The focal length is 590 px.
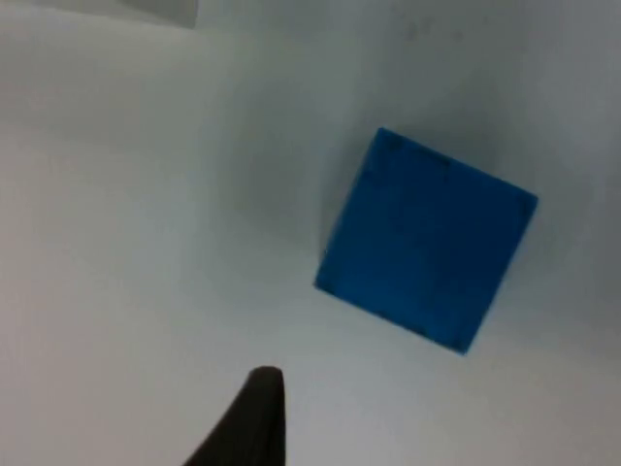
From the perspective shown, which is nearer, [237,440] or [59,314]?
[237,440]

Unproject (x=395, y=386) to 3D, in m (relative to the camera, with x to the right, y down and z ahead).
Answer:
(0.032, 0.050, 0.218)

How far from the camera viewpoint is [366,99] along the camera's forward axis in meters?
0.21

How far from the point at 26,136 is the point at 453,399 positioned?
0.603ft

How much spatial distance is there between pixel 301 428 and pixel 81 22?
0.17 meters

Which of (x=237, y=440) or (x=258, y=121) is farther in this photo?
(x=258, y=121)

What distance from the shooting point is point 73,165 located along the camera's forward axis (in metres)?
0.22

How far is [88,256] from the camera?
221 millimetres

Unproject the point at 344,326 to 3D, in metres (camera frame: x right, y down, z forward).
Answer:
(0.013, 0.028, 0.217)

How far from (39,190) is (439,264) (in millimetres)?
149

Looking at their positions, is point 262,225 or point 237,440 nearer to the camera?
point 237,440

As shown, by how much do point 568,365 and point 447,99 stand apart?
0.10 metres

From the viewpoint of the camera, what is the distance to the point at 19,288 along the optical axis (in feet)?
0.73

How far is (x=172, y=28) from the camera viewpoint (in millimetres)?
214

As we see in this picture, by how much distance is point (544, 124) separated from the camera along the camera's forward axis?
8.19 inches

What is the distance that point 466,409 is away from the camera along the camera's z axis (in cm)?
21.7

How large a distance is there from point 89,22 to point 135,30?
1.7 cm

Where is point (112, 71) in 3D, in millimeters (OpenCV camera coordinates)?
(-72, -65, 216)

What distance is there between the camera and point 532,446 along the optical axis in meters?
0.22

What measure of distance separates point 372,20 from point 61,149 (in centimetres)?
12.2

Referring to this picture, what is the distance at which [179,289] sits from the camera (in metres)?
0.22
